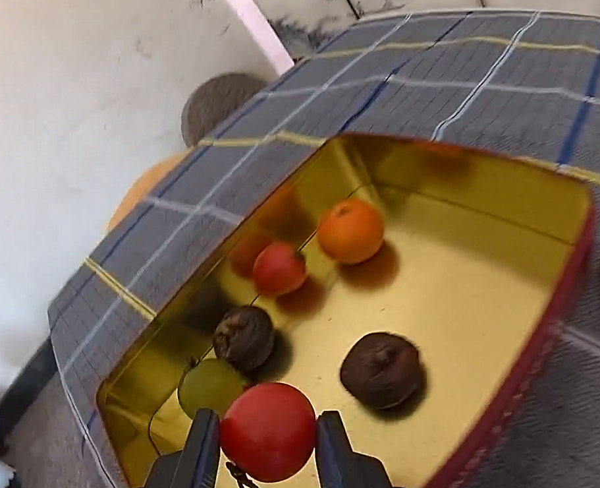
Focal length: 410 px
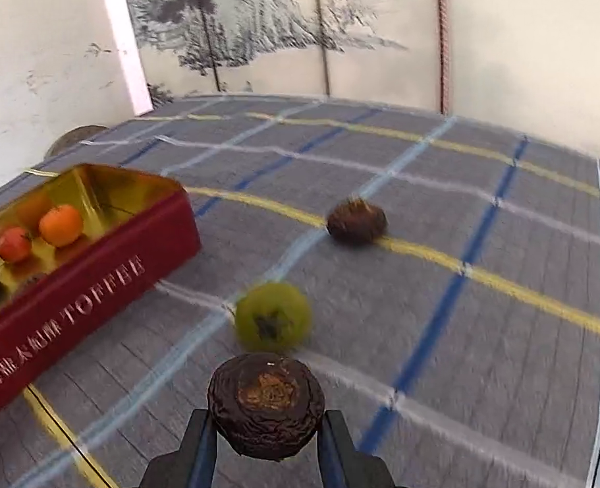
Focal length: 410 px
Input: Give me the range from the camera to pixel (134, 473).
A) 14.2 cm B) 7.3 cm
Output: A
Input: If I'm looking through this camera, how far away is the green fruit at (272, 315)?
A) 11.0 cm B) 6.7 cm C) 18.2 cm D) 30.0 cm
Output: C
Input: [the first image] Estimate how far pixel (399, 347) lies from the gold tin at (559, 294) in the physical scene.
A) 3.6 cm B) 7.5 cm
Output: B
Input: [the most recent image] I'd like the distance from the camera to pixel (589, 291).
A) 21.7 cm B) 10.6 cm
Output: A
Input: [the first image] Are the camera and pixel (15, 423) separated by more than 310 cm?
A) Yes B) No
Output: B
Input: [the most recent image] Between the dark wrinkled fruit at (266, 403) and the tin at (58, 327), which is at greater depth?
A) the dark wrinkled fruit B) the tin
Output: B
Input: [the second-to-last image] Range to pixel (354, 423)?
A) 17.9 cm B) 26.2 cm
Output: A
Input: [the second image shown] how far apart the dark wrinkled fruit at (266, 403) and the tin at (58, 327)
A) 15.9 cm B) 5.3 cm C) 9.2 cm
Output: A
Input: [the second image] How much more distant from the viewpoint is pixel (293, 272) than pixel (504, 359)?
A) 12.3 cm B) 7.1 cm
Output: B
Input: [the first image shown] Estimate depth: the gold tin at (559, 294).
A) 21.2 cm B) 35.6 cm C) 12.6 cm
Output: C
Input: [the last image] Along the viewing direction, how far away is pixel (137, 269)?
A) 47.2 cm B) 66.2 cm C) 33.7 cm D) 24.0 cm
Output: D
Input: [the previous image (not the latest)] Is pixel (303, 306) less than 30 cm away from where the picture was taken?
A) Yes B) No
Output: A
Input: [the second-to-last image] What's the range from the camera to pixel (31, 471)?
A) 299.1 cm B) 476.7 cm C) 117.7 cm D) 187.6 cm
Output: C
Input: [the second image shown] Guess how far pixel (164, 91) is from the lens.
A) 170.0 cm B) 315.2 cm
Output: A
